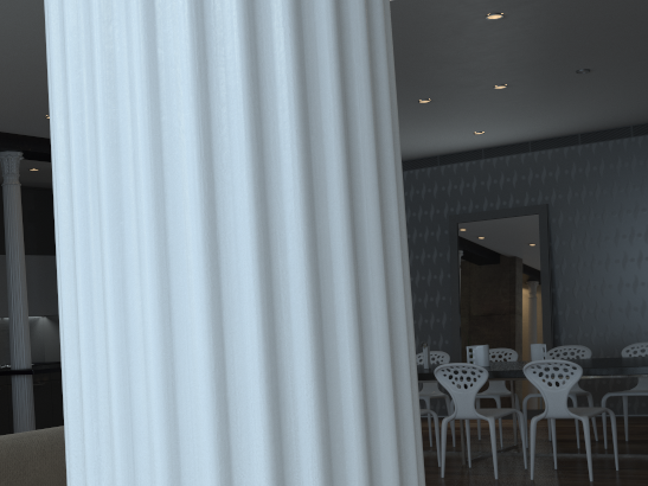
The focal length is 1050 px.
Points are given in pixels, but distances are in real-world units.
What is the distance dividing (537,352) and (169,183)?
26.4ft

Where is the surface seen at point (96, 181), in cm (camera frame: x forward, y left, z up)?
(47, 10, 3)

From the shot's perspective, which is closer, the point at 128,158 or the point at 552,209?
the point at 128,158

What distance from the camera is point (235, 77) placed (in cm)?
45

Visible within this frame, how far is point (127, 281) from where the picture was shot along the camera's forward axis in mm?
458

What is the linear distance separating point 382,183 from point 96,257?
0.13 metres

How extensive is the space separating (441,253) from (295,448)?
11.6 metres

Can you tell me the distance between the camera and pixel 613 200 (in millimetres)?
10822

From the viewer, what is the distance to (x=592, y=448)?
8469mm

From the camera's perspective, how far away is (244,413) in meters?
0.44

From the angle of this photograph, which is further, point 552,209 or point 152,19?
point 552,209

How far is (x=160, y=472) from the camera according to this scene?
1.45 feet

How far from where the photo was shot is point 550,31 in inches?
272

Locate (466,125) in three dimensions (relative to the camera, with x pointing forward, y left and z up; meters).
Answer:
(10.19, -1.38, 1.14)

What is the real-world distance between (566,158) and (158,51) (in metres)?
11.0

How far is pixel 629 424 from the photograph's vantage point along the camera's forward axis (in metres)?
9.90

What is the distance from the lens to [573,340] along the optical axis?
11027 mm

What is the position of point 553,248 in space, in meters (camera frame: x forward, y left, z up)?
(11.19, -2.47, -0.06)

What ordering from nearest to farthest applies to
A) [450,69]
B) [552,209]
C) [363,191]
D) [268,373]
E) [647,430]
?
[268,373] < [363,191] < [450,69] < [647,430] < [552,209]

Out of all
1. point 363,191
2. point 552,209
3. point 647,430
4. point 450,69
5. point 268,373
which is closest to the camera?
point 268,373

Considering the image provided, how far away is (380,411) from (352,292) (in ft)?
0.19

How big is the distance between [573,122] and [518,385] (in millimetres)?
2878

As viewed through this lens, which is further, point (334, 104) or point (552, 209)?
point (552, 209)
